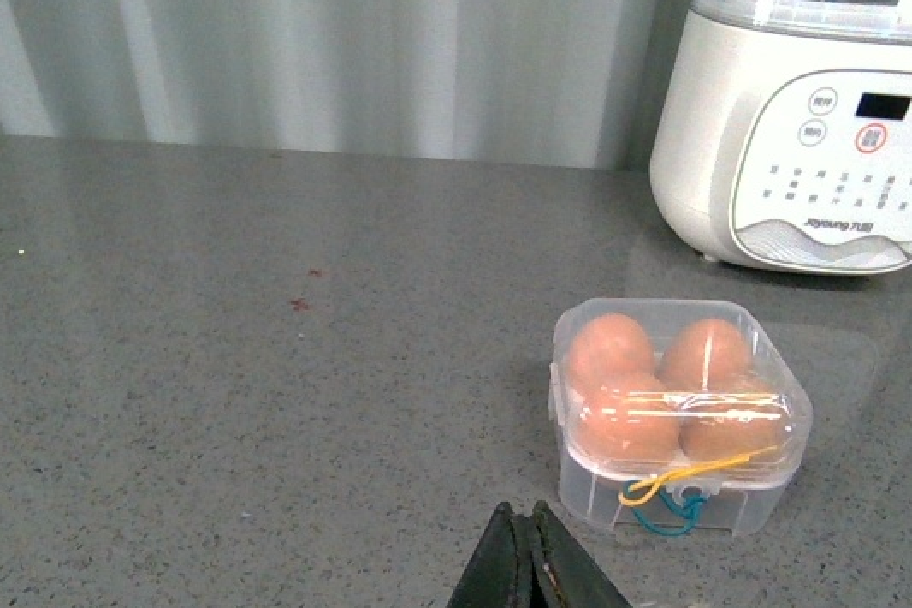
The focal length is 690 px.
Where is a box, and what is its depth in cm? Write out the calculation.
Position in the image: (681, 415)
Edges: (551, 414), (811, 421)
Size in the image = √((811 − 551)² + (421 − 414)²) = 260 px
Real size ≈ 10.4 cm
Distance from the camera = focal length × real size / size in the image = 690 × 10.4 / 260 = 27.6 cm
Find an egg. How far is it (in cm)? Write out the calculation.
Position in the image: (613, 346)
Edges: (565, 363), (648, 337)
Size in the image = √((648 − 565)² + (363 − 337)²) = 87 px
Real size ≈ 4.1 cm
Distance from the camera = focal length × real size / size in the image = 690 × 4.1 / 87 = 32.5 cm
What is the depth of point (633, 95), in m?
0.690
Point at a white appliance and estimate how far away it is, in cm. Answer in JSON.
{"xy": [825, 134], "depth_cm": 43.7}
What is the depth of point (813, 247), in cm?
47.8
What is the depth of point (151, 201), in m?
0.600
